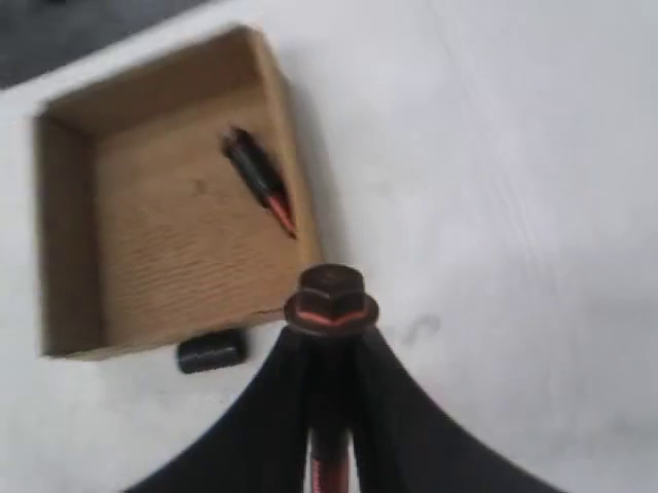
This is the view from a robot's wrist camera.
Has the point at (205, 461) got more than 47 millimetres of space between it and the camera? Yes
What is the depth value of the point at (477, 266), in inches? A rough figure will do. 10 inches
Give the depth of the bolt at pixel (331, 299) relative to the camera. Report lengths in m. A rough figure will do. 0.10 metres
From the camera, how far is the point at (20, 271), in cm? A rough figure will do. 33 centimetres
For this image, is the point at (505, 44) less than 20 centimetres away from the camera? No
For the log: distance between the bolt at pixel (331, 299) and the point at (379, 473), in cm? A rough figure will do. 4 centimetres
